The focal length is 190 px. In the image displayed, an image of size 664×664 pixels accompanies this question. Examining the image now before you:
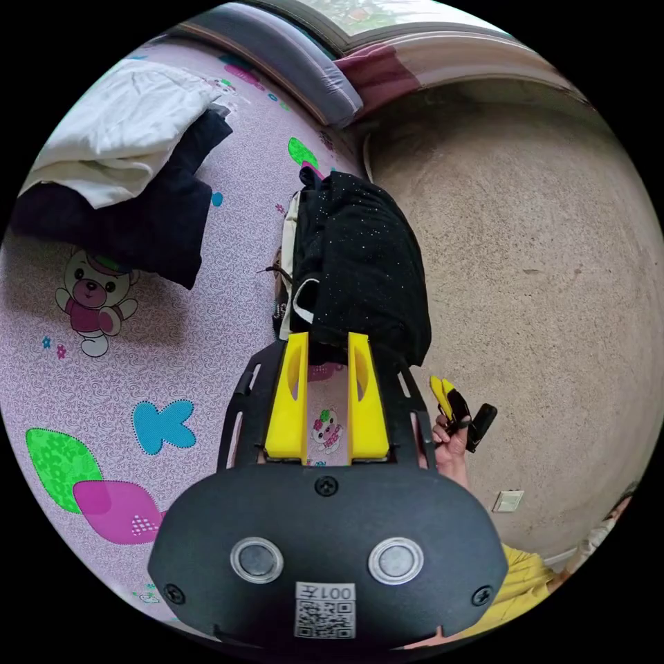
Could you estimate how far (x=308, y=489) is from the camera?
4.5 centimetres

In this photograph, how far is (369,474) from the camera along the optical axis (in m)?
0.05

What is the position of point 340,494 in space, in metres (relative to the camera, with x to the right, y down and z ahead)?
(0.001, 0.044, 0.044)

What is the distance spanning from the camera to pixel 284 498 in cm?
4.2

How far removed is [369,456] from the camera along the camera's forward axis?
6.2cm

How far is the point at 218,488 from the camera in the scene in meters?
0.04

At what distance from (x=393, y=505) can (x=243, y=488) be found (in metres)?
0.04

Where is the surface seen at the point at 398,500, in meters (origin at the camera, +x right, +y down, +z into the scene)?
(0.018, 0.046, 0.042)

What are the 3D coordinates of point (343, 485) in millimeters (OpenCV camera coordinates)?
(2, 42, 46)

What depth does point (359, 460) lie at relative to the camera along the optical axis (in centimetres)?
6.2

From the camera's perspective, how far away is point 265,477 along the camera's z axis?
47mm

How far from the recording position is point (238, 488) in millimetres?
43

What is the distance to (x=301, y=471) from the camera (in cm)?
5.0
